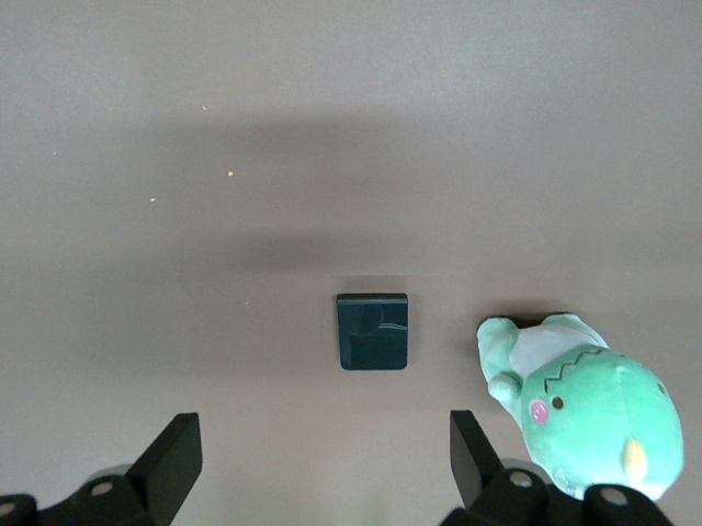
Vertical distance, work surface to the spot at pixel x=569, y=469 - 16.9 centimeters
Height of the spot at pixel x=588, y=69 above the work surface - 0.0 centimeters
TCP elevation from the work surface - 26.2 centimeters
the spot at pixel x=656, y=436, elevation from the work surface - 17.5 centimeters
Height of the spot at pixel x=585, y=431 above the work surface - 16.6 centimeters
